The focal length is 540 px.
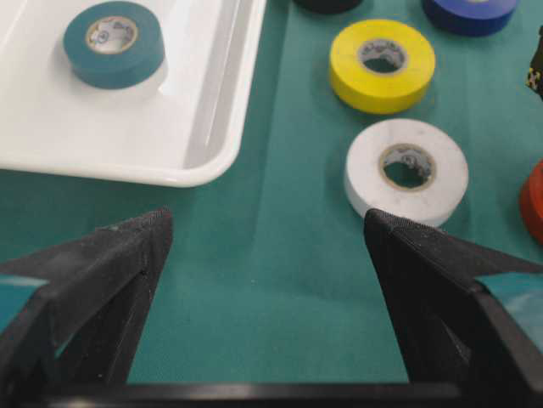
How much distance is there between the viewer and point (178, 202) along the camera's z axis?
355 mm

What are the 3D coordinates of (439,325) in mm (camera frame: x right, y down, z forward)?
(42, 30, 129)

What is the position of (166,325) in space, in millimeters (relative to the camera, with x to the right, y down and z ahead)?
(-57, 74, 315)

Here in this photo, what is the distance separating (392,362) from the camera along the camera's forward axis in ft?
1.000

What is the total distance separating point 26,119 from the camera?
386 mm

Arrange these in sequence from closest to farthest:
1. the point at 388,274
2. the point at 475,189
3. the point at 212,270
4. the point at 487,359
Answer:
the point at 487,359 < the point at 388,274 < the point at 212,270 < the point at 475,189

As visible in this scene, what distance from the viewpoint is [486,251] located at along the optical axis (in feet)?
0.385

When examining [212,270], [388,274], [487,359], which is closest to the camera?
[487,359]

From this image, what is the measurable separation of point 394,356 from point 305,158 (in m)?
0.142

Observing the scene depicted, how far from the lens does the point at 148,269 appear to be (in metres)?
0.146

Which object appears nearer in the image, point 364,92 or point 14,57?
point 364,92

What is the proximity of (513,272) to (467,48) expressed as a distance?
14.14 inches

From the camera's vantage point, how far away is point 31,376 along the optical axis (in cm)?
8.9

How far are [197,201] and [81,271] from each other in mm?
248

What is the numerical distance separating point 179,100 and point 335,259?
0.164m

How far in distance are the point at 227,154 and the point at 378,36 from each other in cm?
16.3

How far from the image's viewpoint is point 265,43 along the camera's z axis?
42.3 centimetres

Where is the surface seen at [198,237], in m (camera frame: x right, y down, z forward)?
(-0.042, 0.024, 0.343)

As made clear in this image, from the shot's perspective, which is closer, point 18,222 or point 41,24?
point 18,222

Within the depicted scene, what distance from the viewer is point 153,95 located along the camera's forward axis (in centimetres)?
39.7

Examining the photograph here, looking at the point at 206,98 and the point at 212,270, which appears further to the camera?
the point at 206,98

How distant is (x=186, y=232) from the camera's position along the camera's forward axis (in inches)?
13.57

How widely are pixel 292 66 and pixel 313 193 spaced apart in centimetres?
11.1
